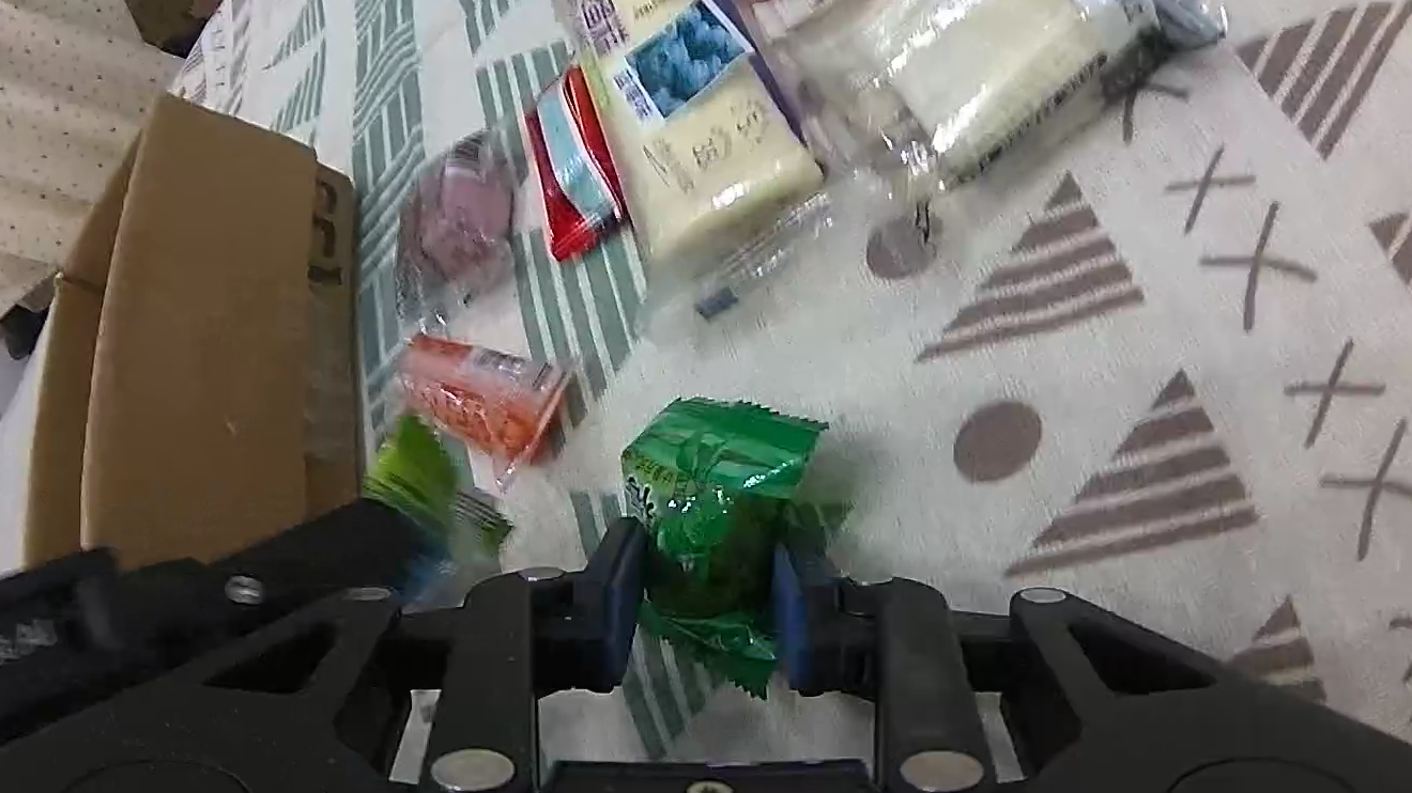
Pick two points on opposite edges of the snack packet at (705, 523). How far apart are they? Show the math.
True size ≈ 4.4 cm
Opposite edges: (679, 646), (731, 403)
Size in pixels = √((731 - 679)² + (646 - 403)²) = 249 px
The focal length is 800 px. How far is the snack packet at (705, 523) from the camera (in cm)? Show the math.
Distance from the camera = focal length · true size / size in pixels = 800 · 4.4 / 249 = 14.1 cm
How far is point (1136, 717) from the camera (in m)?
0.058
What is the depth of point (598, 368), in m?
0.206
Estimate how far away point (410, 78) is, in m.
0.307
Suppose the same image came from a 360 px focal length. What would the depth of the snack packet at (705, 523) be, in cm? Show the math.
Distance from the camera = focal length · true size / size in pixels = 360 · 4.4 / 249 = 6.4 cm
